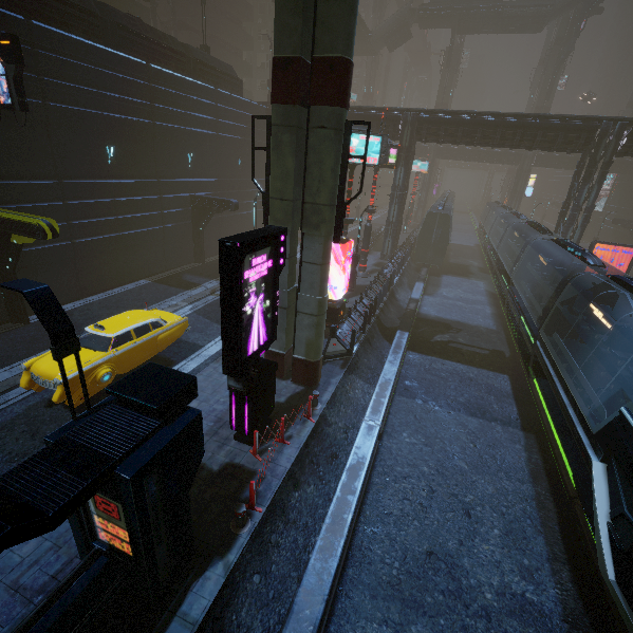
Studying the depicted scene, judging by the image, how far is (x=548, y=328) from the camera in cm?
1366

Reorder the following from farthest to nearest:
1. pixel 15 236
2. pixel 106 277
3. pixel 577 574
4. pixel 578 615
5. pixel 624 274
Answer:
1. pixel 624 274
2. pixel 106 277
3. pixel 15 236
4. pixel 577 574
5. pixel 578 615

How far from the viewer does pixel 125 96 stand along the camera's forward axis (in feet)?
58.3

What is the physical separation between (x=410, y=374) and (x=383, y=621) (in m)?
10.0

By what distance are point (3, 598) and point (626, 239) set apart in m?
60.4

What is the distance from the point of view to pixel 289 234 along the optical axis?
1076 centimetres

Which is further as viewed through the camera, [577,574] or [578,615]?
[577,574]

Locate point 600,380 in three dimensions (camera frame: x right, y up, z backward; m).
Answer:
(10.15, -2.29, -11.96)

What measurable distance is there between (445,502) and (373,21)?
278 feet

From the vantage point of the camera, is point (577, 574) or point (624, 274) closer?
point (577, 574)

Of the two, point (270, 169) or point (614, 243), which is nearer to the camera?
point (270, 169)

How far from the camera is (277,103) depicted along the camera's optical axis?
936 cm

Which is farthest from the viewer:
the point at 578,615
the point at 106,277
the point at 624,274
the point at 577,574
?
the point at 624,274

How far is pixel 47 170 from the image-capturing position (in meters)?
15.4

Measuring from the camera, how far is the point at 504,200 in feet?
212

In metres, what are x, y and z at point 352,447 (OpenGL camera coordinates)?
(1.14, -4.11, -10.69)

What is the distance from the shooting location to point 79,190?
16687 millimetres

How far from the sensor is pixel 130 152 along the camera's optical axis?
18960mm

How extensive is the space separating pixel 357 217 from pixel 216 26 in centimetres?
2740

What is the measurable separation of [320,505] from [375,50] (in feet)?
225

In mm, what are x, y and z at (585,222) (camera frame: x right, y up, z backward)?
(20031, 7005, -24714)

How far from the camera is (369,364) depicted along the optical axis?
16.0 metres

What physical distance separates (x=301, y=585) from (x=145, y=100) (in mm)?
23382
